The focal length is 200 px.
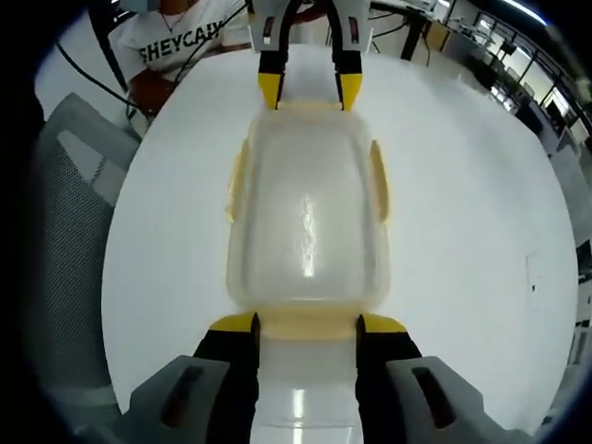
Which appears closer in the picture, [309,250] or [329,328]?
[329,328]

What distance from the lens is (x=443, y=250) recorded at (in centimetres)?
15.1

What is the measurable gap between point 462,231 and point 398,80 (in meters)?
0.271

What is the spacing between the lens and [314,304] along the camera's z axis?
135 millimetres

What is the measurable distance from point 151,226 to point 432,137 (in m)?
0.345

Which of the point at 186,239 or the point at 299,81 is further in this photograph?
the point at 299,81

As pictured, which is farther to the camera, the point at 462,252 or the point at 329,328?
the point at 462,252

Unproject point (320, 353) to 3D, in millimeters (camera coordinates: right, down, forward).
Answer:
(17, 99, 127)

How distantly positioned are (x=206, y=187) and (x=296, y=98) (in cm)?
15.6

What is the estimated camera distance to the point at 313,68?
0.254m

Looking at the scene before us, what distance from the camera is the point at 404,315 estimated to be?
0.439 ft

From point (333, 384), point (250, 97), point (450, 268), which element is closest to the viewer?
point (333, 384)

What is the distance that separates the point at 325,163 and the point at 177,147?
0.178 metres

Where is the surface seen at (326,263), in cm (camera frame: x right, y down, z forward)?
(2.3, 3.1, 14.8)

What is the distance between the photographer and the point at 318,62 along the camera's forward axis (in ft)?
0.869

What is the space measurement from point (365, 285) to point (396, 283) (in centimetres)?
3.0

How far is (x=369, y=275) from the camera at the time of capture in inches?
5.65

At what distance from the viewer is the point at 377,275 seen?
0.144 meters

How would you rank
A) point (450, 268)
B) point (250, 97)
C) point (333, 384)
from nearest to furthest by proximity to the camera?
point (333, 384) < point (450, 268) < point (250, 97)

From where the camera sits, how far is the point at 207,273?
0.496ft

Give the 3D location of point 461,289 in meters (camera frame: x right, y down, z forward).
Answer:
(0.160, 0.064, 0.136)

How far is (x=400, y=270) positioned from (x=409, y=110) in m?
0.222

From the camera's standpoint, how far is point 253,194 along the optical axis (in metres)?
0.168
